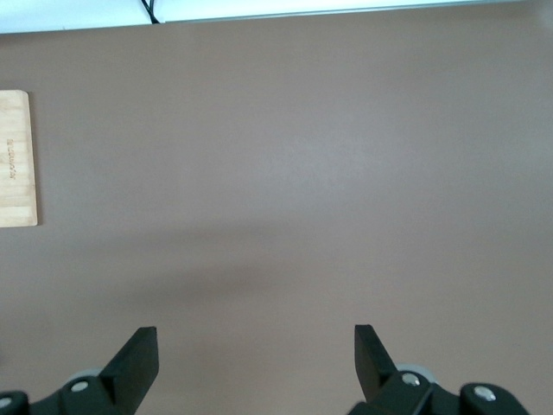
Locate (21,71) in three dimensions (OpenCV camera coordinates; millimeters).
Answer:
(-459, -245, 591)

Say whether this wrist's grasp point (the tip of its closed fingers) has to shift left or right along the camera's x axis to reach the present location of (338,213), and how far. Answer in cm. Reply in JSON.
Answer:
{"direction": "right", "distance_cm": 12.0}

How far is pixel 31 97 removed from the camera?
593 millimetres

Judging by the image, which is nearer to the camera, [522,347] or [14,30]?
[14,30]

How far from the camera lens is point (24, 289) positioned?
61.2cm

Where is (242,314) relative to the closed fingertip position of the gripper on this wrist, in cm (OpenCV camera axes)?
(-5.7, 13.6, 45.6)

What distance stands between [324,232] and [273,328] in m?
0.20

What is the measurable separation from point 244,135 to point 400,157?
287 millimetres

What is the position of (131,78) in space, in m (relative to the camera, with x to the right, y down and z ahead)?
(-0.263, -0.234, 0.595)

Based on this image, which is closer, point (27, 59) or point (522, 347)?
point (27, 59)

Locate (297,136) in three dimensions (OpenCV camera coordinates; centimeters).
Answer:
(3.4, -13.1, 60.4)

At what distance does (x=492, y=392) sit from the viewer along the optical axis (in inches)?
3.68

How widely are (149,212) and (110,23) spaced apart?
1.115 ft

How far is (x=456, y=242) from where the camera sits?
0.62 m

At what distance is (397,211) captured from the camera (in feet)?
2.01

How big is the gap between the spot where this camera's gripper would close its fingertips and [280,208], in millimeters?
451

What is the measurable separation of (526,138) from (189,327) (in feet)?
2.34

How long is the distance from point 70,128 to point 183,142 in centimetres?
20.6

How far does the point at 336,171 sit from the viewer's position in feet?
2.00

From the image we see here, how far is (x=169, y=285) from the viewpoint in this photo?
61.5cm

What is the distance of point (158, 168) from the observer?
1.981 feet

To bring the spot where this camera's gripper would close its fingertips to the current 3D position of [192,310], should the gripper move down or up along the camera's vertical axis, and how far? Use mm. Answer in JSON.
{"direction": "down", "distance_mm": 129}

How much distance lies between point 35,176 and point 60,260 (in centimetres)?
15.8

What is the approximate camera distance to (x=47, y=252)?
609mm
